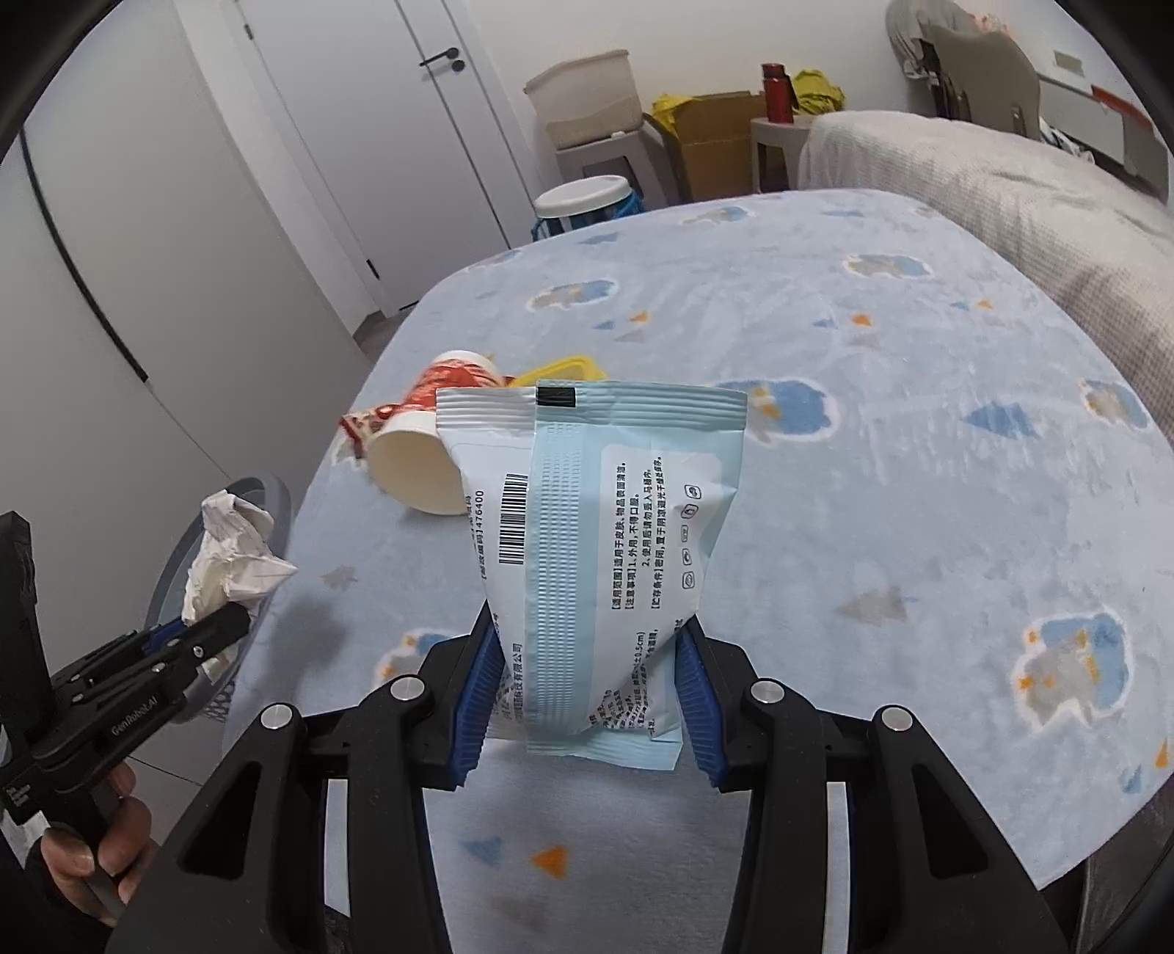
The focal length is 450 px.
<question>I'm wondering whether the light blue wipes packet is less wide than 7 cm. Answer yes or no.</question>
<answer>yes</answer>
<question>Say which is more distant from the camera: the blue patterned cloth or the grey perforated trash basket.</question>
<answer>the grey perforated trash basket</answer>
